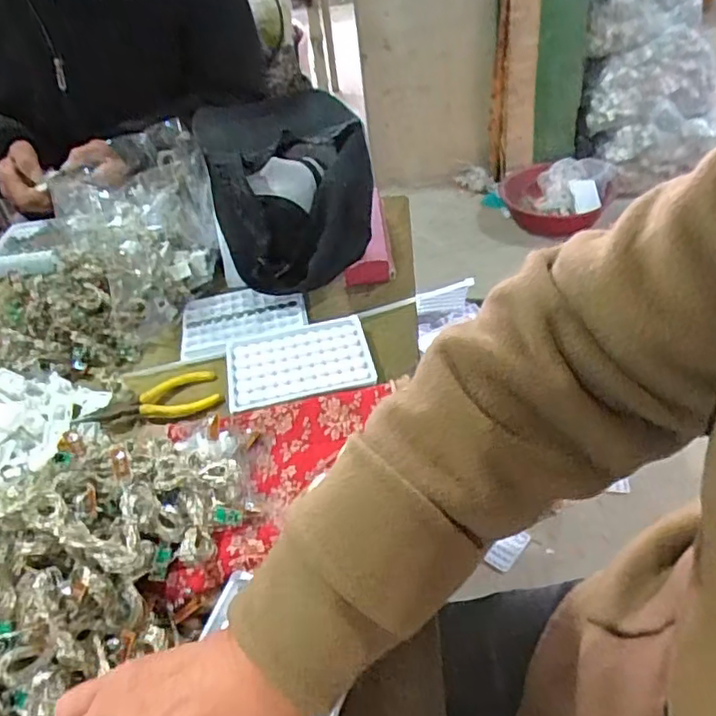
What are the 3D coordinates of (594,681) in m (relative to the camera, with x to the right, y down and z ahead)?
(0.153, 0.209, 0.388)

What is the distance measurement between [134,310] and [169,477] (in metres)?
0.222

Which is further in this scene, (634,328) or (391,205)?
(391,205)

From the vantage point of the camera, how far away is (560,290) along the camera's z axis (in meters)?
0.290

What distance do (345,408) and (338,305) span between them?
0.170 m

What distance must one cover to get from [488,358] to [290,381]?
27.3cm

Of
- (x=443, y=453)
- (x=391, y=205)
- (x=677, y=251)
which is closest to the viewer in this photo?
(x=677, y=251)

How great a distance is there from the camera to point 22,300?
2.029ft

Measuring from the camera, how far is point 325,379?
0.526 metres

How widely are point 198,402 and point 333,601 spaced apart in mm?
324

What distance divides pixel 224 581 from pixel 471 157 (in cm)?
235.2

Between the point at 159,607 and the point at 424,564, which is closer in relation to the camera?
the point at 424,564

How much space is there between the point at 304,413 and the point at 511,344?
24.3 centimetres

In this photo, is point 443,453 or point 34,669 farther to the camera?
point 34,669

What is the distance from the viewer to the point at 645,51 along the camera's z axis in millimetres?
1683

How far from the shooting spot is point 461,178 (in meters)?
2.148

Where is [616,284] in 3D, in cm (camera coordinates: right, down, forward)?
(11.2, -3.2, 26.0)

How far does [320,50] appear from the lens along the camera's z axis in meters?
2.252

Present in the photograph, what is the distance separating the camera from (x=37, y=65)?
83.5 centimetres

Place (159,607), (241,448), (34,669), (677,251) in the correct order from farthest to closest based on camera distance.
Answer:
(241,448) → (159,607) → (34,669) → (677,251)

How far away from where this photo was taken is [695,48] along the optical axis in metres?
1.665

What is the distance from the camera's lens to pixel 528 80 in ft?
6.144

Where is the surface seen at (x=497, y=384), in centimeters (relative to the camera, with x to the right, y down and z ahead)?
(6.6, 1.3, 28.4)
